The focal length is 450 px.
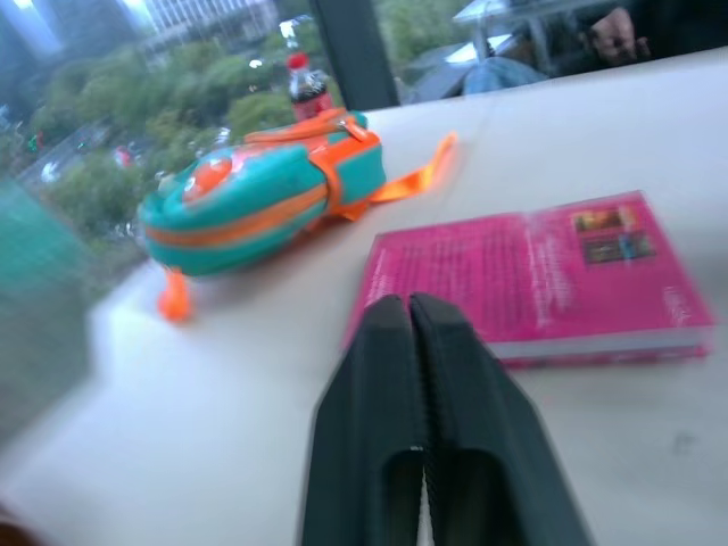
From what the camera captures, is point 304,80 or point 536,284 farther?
point 304,80

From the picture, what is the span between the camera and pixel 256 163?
42.8 centimetres

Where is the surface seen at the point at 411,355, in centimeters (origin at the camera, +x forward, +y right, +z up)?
(7.2, 0.7, -1.3)

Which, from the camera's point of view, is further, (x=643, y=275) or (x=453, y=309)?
(x=643, y=275)

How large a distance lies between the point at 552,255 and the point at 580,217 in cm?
4.6

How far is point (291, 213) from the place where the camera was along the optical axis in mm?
425

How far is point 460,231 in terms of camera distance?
0.363 meters

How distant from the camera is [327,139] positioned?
460 mm

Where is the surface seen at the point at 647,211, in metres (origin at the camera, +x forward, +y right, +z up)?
(0.297, 0.189, 0.042)

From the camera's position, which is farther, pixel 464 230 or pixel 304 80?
pixel 304 80

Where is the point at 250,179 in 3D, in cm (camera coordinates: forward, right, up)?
(40.8, -10.3, 8.7)

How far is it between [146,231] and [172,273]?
4.7 centimetres

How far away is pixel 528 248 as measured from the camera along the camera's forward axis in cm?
30.9

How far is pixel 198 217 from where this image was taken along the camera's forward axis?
405 millimetres

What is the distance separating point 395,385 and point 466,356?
0.013 meters

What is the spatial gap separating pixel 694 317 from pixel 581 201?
12.9cm

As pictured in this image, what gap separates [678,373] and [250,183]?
0.345 metres

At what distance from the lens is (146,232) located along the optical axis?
0.430 metres

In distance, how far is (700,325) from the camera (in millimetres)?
228

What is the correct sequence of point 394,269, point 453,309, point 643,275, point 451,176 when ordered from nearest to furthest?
point 453,309 → point 643,275 → point 394,269 → point 451,176

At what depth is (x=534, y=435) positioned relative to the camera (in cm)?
6.2

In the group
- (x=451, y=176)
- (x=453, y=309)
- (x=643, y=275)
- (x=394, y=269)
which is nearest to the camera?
(x=453, y=309)

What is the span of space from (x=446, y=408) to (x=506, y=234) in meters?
0.289
